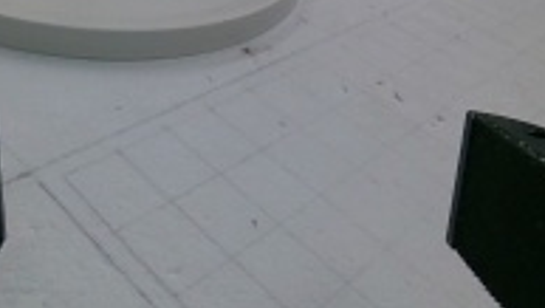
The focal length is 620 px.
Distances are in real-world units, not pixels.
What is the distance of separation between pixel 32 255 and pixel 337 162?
10.1cm

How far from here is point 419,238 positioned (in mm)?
187

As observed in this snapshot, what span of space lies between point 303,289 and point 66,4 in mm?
133

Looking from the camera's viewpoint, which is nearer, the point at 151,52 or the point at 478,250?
the point at 478,250

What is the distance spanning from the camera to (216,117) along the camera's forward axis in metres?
0.205

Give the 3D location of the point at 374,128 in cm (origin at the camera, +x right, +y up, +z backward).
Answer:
(3.5, 0.9, -22.4)

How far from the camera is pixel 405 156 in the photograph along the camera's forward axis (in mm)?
217

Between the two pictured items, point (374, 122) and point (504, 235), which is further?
point (374, 122)

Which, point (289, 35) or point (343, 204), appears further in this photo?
point (289, 35)

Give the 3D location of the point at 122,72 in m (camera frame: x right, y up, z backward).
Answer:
(-0.053, 0.029, -0.211)

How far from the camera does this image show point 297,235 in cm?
17.4

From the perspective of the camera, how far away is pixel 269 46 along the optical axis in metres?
0.250

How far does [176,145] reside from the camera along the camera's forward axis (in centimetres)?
18.9

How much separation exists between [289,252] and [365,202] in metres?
0.036

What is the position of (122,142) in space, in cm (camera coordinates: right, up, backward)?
(-4.6, 0.3, -18.3)

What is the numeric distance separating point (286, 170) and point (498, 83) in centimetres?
12.5

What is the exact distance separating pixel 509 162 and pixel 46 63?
0.524ft

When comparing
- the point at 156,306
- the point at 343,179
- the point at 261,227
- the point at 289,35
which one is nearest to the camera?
the point at 156,306

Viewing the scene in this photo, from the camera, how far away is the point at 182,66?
223 millimetres

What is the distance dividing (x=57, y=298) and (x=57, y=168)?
0.043m

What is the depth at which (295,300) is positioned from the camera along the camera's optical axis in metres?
0.157

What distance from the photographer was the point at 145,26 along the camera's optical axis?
0.707 feet

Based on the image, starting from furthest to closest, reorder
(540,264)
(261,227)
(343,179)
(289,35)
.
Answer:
(289,35) > (343,179) > (261,227) > (540,264)
